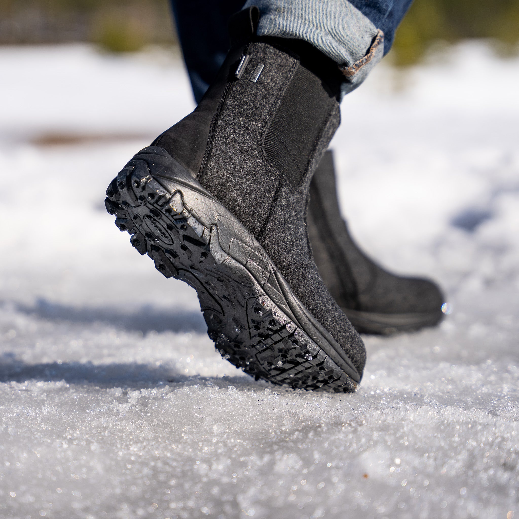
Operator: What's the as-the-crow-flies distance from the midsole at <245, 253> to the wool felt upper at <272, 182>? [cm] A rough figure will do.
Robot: Best guess: 7cm.
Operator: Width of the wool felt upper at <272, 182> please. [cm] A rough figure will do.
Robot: Somewhere near 9cm.
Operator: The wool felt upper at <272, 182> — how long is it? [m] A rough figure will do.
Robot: Roughly 0.28m.
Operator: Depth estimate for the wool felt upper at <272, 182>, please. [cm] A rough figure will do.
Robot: It's roughly 58cm from the lens.
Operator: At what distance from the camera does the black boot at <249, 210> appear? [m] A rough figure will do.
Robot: 0.56m from the camera.
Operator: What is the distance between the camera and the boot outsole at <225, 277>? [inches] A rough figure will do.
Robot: The depth is 22in.
